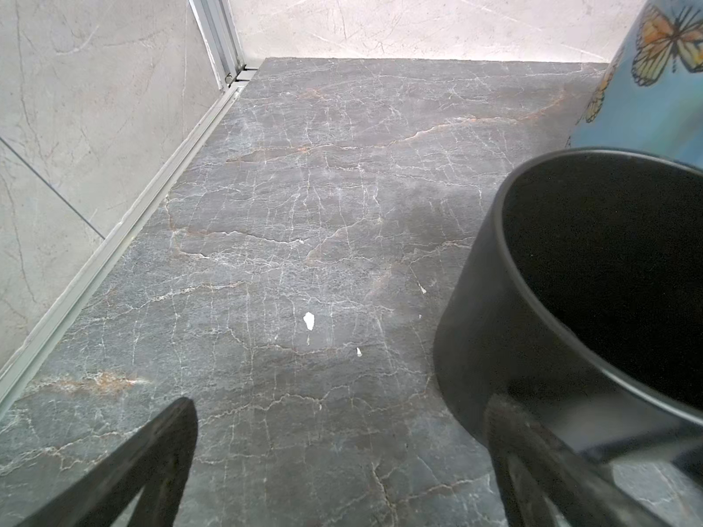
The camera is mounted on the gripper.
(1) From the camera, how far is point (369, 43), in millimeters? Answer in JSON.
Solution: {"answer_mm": 385}
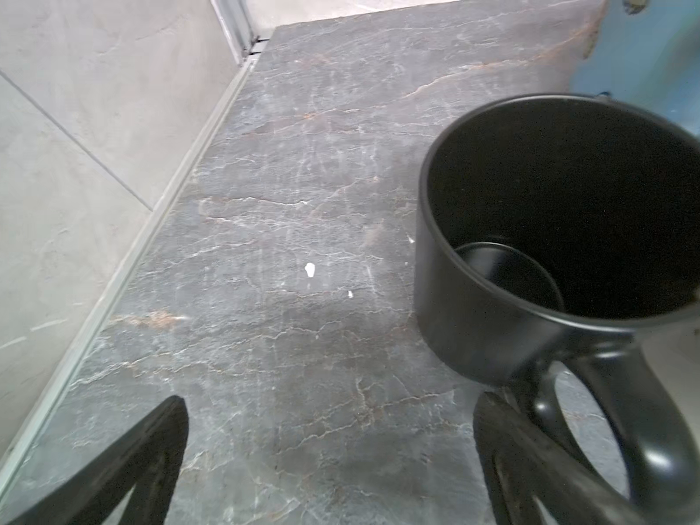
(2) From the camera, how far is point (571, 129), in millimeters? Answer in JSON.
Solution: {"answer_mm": 114}
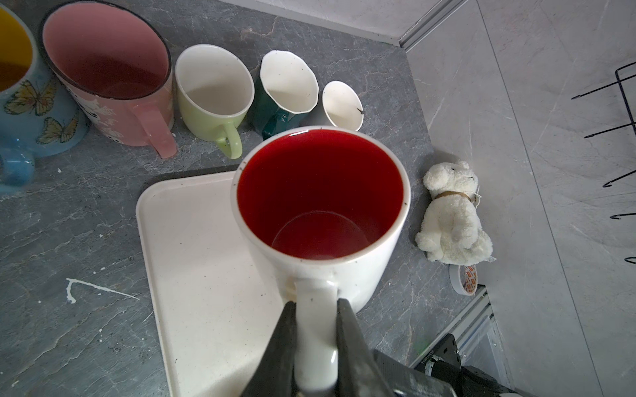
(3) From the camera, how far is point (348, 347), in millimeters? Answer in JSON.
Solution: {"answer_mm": 69}
